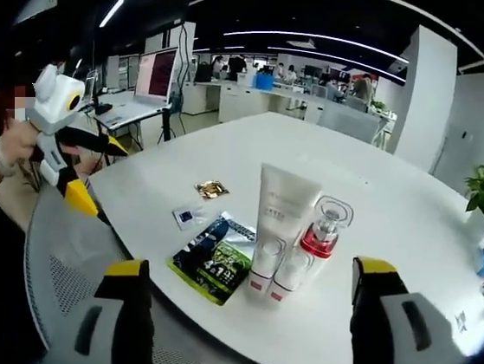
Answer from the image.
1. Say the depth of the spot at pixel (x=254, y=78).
Estimated at 2.652 m.
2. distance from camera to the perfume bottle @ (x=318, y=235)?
About 0.158 m from the camera.
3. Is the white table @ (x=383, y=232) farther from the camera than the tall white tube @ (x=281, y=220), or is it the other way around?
The white table is deeper.
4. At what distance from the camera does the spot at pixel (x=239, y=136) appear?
Somewhere near 0.739 m.
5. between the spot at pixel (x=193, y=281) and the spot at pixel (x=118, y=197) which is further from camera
The spot at pixel (x=118, y=197) is further.
